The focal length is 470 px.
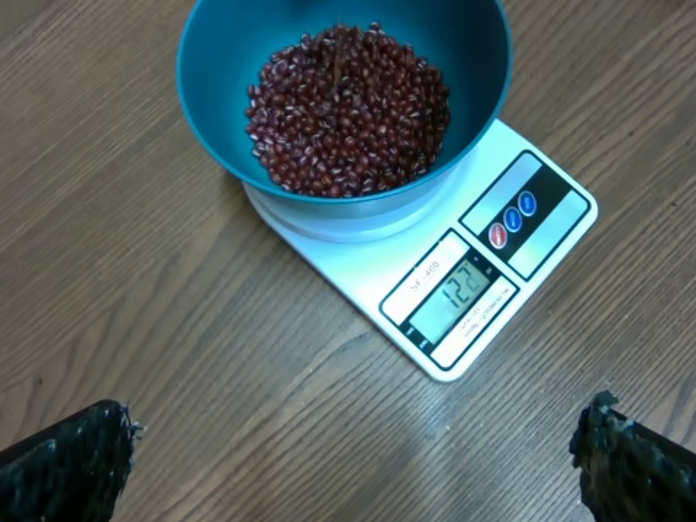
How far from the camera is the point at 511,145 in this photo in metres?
0.297

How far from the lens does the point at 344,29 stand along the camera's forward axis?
30.1cm

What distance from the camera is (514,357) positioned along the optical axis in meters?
0.280

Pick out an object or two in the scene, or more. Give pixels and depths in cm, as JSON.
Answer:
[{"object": "white scale", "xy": [474, 292], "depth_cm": 27.6}]

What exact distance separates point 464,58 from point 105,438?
26.3 cm

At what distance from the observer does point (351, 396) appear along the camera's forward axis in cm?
28.1

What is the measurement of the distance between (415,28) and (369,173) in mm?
102

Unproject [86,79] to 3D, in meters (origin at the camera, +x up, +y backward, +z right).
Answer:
(0.141, -0.368, -0.203)

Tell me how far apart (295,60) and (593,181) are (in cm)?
21.1

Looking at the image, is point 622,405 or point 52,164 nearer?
point 622,405

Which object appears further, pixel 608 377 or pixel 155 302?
pixel 155 302

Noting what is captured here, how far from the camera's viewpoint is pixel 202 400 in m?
0.288

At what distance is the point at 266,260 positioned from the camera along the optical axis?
311 millimetres

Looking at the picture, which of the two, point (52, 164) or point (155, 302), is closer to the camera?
point (155, 302)

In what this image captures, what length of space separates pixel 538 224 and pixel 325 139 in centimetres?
13.9

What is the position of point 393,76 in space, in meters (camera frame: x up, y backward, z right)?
(0.112, -0.284, 0.028)

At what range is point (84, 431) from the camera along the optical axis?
83mm

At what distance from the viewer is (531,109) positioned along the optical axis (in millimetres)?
329
